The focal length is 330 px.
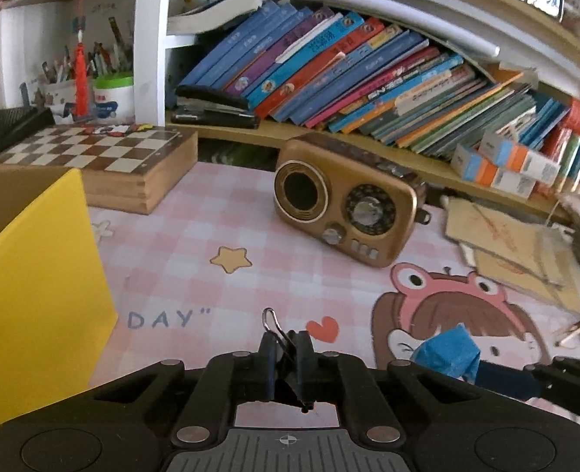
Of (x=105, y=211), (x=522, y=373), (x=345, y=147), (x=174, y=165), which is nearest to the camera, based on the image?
(x=522, y=373)

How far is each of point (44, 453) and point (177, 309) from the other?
0.188 meters

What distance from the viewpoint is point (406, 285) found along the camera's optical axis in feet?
0.926

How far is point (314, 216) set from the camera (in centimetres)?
29.9

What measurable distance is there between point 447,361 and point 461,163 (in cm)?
37.5

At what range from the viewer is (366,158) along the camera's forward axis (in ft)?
0.879

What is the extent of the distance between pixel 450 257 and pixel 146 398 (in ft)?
1.111

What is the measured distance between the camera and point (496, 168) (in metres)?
0.415

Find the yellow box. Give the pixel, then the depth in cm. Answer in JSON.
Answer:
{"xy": [23, 290], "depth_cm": 10.4}

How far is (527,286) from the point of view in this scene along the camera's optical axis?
0.300 meters

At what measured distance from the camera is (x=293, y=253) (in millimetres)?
295

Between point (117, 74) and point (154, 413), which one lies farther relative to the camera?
point (117, 74)

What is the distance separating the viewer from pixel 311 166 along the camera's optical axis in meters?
0.276

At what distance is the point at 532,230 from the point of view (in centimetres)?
40.2

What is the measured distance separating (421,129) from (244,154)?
27.4 cm

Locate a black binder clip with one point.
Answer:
(283, 343)

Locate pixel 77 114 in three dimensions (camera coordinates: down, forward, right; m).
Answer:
(-0.199, 0.410, -0.334)

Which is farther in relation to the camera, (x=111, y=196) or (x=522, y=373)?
(x=111, y=196)

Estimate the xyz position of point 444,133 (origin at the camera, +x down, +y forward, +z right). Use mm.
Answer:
(-163, 451, 240)
